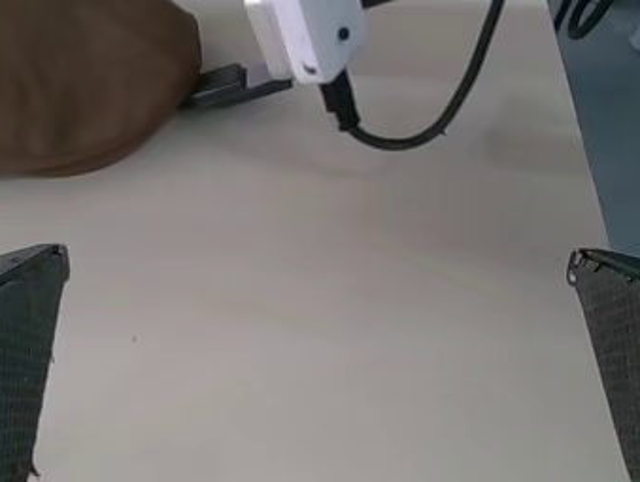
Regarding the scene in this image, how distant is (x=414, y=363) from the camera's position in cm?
31.6

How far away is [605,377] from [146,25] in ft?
1.096

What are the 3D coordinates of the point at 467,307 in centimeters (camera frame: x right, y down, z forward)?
(6.5, 2.9, 34.2)

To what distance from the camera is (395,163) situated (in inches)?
15.52

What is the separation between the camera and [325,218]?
36.3cm

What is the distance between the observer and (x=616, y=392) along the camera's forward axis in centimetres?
9.6

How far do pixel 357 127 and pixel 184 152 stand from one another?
0.098 m

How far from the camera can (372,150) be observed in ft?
1.307

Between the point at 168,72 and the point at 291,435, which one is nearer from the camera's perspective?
the point at 291,435

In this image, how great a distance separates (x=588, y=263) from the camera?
0.340 feet

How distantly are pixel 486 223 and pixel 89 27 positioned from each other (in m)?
0.220

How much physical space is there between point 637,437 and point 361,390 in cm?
21.6

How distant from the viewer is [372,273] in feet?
1.136

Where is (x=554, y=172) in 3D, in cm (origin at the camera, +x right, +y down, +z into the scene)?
(12.5, -3.7, 41.2)

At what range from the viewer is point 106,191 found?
0.351m

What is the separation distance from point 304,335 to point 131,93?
15.4cm

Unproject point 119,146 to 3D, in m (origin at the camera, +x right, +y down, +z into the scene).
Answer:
(-0.100, -0.047, 0.364)

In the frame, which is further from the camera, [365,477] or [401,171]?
[401,171]

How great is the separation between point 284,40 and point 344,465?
0.166m

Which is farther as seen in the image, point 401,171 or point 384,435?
point 401,171

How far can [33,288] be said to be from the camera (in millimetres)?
87
